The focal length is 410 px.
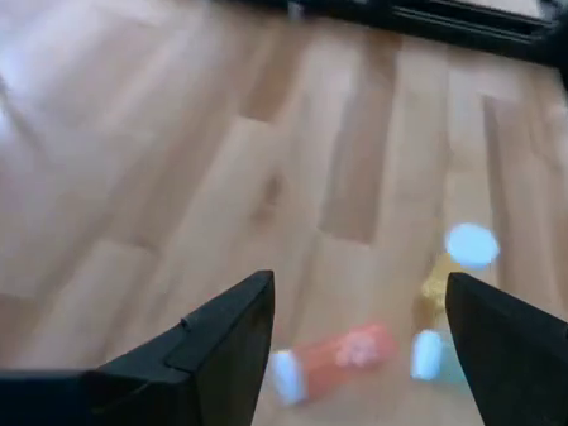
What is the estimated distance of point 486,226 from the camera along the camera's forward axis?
29.4 centimetres

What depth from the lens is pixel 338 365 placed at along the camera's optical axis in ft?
0.75

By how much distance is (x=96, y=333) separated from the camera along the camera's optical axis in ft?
0.79

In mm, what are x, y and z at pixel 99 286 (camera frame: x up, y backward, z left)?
(-44, -257, 109)

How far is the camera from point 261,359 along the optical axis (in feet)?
0.30

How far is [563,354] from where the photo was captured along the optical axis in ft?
0.19

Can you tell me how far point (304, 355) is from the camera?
0.764ft

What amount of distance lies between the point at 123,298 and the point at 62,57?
0.27 m

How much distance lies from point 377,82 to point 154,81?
0.687 ft

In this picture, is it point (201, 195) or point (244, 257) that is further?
point (201, 195)

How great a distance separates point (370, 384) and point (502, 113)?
30.3 centimetres

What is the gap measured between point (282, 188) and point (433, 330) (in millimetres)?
146

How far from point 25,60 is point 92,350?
29.3 centimetres

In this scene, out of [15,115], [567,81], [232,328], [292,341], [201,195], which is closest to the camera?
[232,328]

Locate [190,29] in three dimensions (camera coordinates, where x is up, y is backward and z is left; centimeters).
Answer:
(19.0, -44.1, 9.5)

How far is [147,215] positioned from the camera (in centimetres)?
29.1

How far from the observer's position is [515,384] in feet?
0.23

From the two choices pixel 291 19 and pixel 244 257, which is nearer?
pixel 244 257

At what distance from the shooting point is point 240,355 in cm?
7.8

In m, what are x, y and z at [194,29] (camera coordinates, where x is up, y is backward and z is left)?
(0.191, -0.441, 0.092)

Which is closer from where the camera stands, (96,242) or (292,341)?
(292,341)

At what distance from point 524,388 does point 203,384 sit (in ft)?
0.18

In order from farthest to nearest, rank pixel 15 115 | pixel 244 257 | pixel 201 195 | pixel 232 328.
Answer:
pixel 15 115
pixel 201 195
pixel 244 257
pixel 232 328
